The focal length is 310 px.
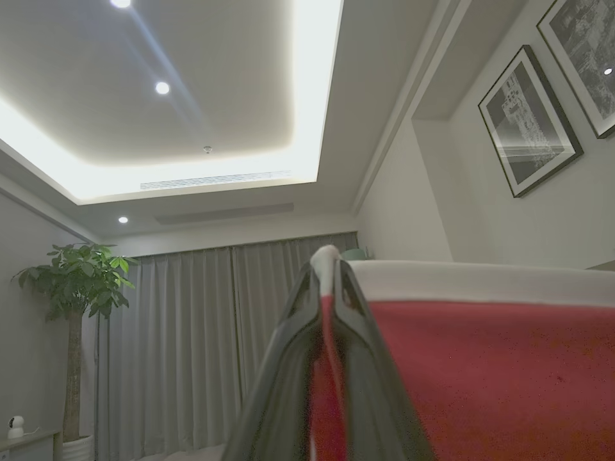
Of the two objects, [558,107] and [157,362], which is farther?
[157,362]

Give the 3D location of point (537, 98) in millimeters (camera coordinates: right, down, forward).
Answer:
(994, -571, 1298)

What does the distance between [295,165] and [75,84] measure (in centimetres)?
176.1

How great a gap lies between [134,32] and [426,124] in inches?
71.82

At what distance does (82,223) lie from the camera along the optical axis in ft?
10.969

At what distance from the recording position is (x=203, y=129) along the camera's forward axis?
255.9 centimetres

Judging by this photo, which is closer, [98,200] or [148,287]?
[98,200]

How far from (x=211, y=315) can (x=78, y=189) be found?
68.40 inches

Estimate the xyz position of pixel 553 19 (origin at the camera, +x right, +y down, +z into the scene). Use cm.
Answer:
(96.7, -83.4, 116.7)

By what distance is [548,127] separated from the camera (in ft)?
4.104

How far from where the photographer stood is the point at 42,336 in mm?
2493

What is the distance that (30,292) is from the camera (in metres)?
2.469

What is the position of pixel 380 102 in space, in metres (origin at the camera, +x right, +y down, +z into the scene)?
(0.534, -0.932, 2.299)

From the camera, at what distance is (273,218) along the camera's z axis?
153.93 inches

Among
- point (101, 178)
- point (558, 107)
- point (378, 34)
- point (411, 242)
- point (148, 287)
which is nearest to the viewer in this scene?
point (558, 107)

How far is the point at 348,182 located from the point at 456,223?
5.407 ft

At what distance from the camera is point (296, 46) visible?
1.955m

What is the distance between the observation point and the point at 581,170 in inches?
44.63

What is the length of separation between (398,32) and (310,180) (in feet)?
5.200

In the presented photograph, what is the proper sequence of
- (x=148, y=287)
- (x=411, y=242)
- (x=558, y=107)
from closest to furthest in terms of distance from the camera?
1. (x=558, y=107)
2. (x=411, y=242)
3. (x=148, y=287)

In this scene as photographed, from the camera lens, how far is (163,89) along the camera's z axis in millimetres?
2154

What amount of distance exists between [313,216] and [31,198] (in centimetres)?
270.7

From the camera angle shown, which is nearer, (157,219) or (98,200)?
(98,200)
